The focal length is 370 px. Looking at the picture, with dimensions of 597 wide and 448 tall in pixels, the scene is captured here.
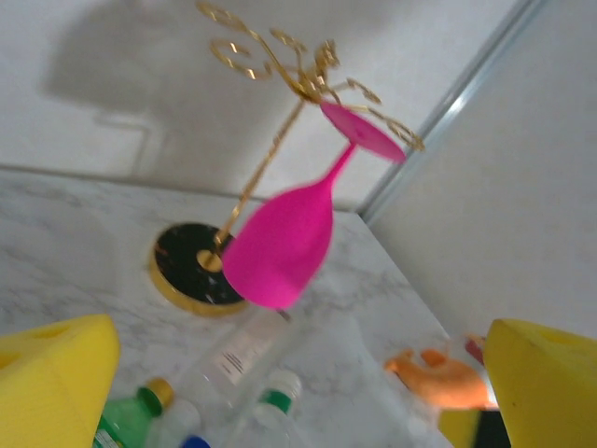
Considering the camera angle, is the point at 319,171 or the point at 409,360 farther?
the point at 319,171

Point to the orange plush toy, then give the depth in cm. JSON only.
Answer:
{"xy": [434, 369], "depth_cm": 55.1}

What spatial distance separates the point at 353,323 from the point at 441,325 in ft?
0.953

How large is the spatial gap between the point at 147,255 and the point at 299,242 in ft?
0.903

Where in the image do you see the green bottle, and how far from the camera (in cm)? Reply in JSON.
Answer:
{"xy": [123, 425], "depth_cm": 27.9}

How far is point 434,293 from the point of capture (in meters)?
0.796

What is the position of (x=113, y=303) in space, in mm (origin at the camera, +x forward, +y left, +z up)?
(407, 206, -91)

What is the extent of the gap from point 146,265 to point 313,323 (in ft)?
0.823

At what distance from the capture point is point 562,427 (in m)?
0.069

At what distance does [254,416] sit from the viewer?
1.256 feet

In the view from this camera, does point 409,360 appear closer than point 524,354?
No

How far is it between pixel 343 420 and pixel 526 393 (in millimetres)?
422

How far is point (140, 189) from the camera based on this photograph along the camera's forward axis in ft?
1.875

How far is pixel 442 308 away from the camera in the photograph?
0.779 m

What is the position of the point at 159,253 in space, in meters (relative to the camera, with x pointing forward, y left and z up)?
(0.468, 0.176, -0.040)

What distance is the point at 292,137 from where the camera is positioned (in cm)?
65.8

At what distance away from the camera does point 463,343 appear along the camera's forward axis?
0.592 m

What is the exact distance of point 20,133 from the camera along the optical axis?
0.451m

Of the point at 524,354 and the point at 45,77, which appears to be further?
the point at 45,77
